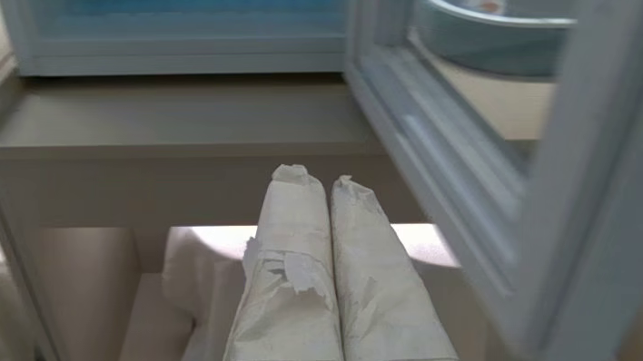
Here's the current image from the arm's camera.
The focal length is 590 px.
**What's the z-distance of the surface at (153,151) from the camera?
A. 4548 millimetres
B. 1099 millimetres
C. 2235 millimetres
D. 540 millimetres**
D.

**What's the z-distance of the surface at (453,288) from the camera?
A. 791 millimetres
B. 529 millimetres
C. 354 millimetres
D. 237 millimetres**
A.

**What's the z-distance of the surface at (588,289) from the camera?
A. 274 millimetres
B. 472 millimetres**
A.

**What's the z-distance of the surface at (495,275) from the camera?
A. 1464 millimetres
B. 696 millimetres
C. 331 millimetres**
C.

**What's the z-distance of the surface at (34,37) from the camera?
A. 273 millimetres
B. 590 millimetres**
B.

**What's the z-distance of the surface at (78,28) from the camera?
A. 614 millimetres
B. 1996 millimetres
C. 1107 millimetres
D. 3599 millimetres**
A.

